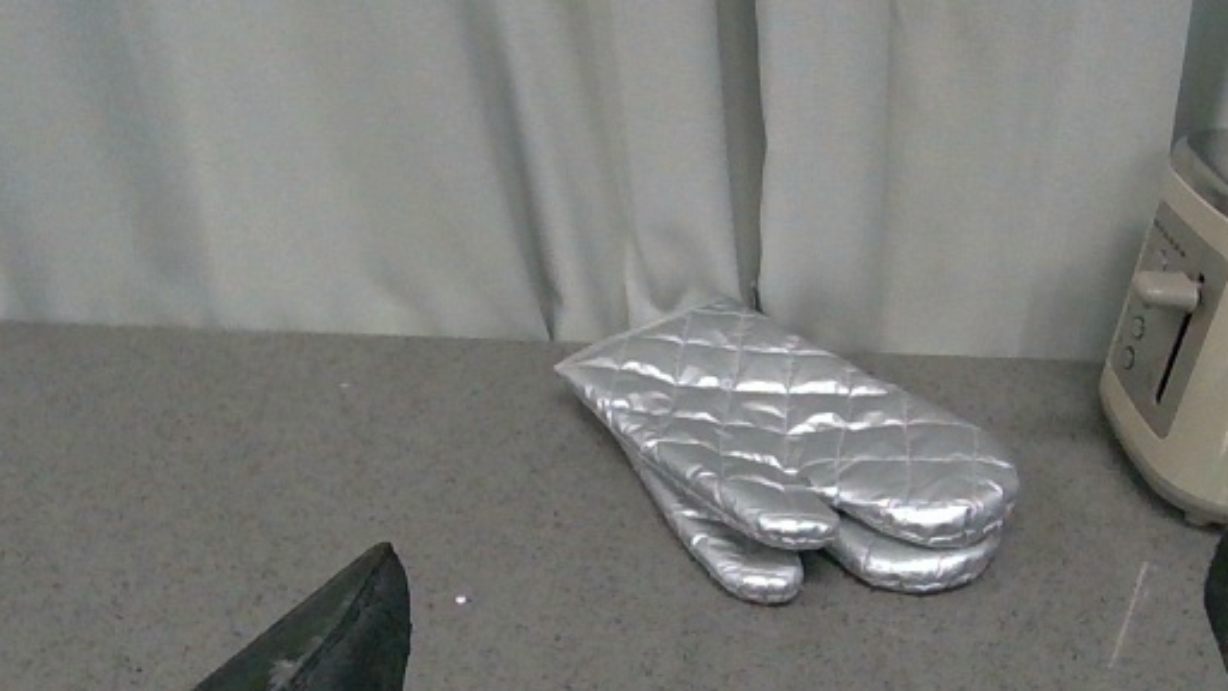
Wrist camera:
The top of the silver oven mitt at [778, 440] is 2.0 inches above the work surface.
